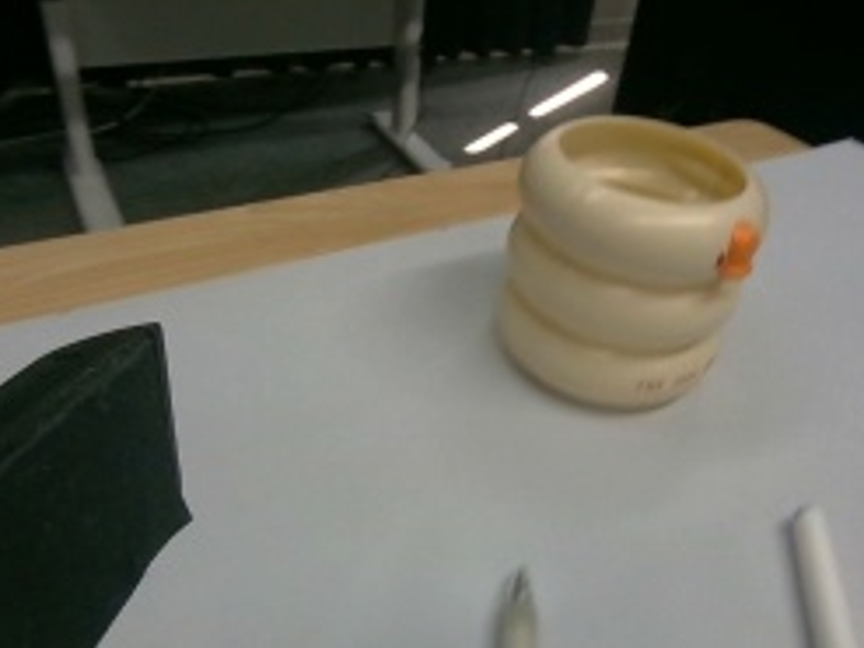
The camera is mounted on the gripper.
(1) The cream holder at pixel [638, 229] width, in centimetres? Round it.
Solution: 10 centimetres
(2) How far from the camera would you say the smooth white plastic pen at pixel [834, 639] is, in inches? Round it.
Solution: 10 inches
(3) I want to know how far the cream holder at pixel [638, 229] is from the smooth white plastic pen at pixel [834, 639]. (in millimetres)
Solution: 155 millimetres
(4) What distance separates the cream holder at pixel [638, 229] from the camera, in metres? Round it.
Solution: 0.28 metres
